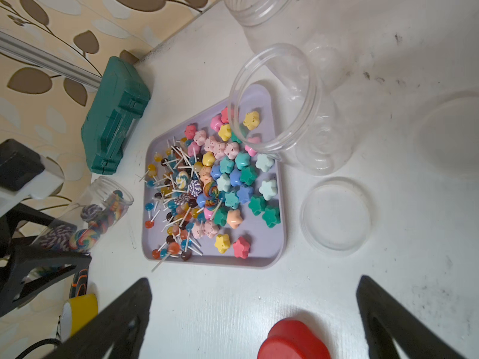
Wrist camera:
**In the image, should the lid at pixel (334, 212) move up or down to reach the jar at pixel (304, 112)? Format: JSON**
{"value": "up"}

**is the tray at pixel (266, 240) sitting to the right of the fingers? Format: JSON**
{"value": true}

**Should the gripper move right or left so that it ends up closer to the lid? Format: JSON**
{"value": "right"}

